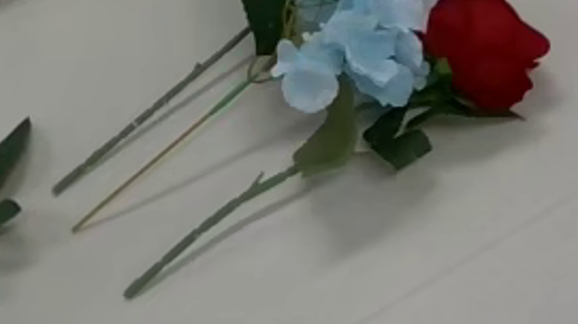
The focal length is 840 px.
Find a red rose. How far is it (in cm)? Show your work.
Position in the image: (489, 54)
Endpoints: (453, 72), (518, 17)
Size in pixels = √((518 - 453)² + (72 - 17)²) = 85 px
Real size ≈ 5.2 cm
Depth = focal length × real size / size in pixels = 840 × 5.2 / 85 = 51.4 cm
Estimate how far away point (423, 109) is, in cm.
54.4
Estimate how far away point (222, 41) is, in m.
0.656
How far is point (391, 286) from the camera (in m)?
0.485
